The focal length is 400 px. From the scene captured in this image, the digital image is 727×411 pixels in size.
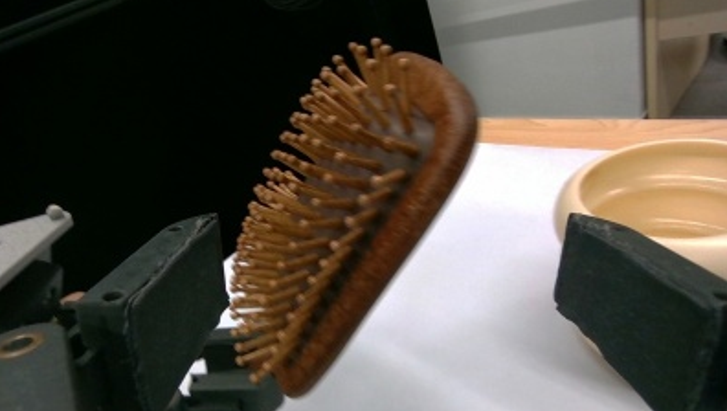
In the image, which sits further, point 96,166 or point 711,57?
point 711,57

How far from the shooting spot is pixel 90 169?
1.068 m

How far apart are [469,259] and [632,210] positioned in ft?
0.456

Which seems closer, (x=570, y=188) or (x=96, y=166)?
(x=570, y=188)

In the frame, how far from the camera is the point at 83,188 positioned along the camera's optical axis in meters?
1.069

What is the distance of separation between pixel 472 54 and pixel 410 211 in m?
1.610

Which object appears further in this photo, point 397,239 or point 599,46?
point 599,46

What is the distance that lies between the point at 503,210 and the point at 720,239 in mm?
219

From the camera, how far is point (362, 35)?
1.460 meters

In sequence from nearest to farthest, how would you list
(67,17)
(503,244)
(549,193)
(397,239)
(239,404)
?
(397,239) → (239,404) → (503,244) → (549,193) → (67,17)

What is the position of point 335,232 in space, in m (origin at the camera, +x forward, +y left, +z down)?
(0.134, 0.010, 0.009)

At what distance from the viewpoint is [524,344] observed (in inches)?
10.44

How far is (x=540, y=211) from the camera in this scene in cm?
36.1

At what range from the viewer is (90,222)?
1098 mm

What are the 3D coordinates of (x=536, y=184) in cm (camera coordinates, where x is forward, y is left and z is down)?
(39.3, -16.9, -2.1)

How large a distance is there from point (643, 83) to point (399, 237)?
4.884 feet

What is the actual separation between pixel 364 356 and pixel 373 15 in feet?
4.286

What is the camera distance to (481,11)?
1.443 meters

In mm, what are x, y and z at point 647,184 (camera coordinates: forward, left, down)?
(226, -159, -12)

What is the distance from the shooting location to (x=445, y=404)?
0.252 m

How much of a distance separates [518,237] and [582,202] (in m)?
0.145

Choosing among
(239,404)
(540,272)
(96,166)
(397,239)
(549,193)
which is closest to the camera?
(397,239)

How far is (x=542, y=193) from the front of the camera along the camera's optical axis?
0.379m
